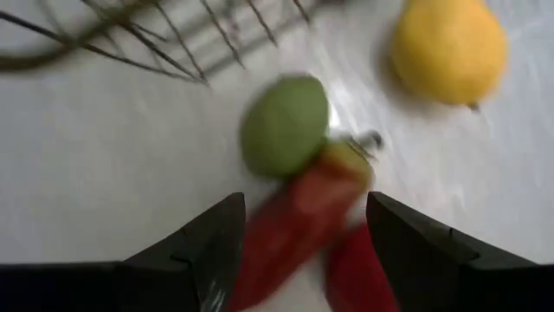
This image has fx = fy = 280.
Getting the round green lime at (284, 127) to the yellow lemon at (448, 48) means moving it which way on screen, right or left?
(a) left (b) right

b

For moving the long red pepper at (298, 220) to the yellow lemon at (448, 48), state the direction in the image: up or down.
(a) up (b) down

a

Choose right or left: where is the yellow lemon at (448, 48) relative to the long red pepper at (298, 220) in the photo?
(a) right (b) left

a

